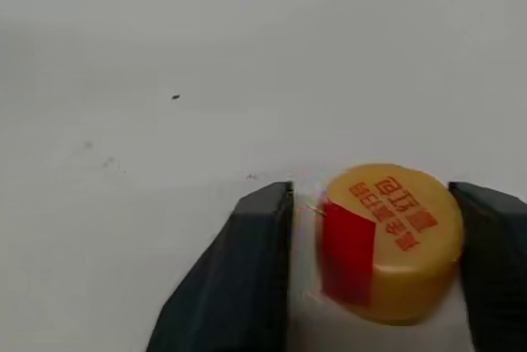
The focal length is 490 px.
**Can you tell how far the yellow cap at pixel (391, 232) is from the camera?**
Somewhere near 8.6 centimetres.

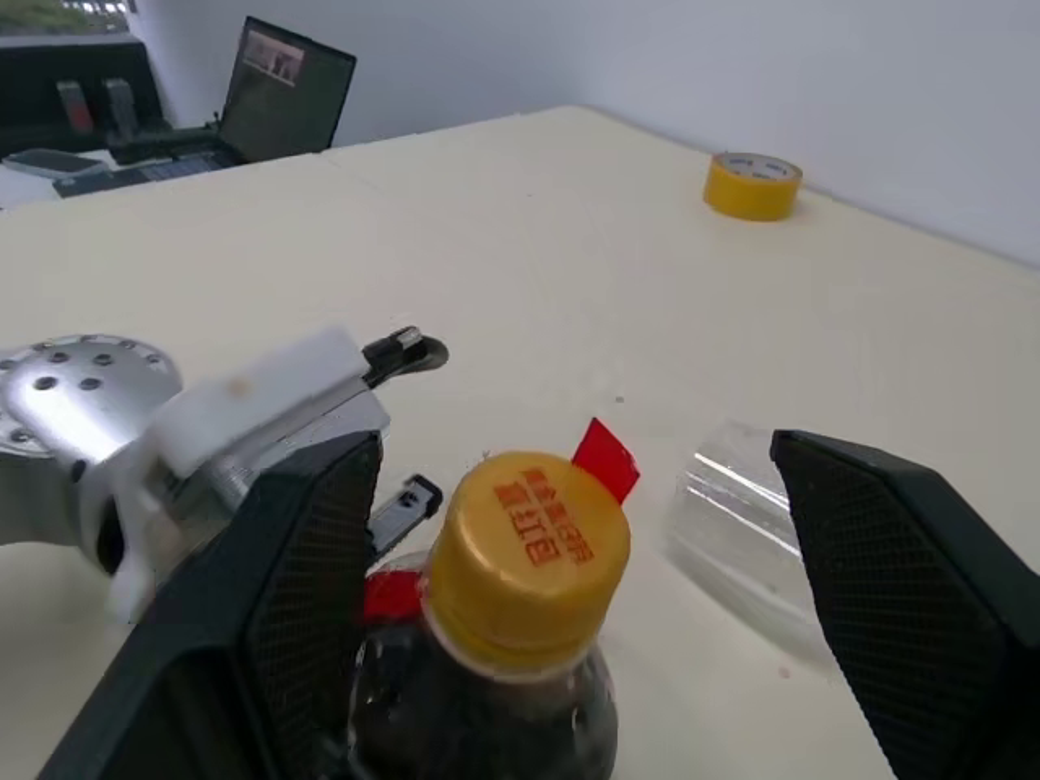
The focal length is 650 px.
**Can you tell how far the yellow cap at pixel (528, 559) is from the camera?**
Somewhere near 9.0 centimetres.

